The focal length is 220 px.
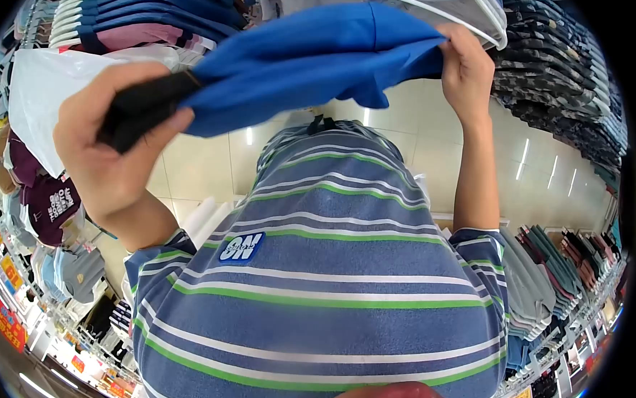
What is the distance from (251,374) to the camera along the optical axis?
12.0cm

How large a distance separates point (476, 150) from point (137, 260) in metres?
0.480

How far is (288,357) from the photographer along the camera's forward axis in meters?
0.132

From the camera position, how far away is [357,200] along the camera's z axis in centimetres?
26.0

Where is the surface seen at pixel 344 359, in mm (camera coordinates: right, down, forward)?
(23, 118, 132)

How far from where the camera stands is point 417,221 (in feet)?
0.803

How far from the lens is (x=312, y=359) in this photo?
0.131m

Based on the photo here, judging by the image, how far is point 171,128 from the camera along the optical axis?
101 mm

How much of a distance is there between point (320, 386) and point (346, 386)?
1.9 centimetres

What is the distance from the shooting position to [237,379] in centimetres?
11.7

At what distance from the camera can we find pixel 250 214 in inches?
10.41

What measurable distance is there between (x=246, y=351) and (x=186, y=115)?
0.559 ft

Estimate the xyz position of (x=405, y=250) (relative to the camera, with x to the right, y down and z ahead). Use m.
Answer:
(0.087, 0.049, 0.202)

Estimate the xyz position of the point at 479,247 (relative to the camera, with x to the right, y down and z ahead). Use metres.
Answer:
(0.245, 0.069, 0.261)

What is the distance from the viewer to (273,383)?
116 millimetres

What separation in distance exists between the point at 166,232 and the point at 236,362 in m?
0.219
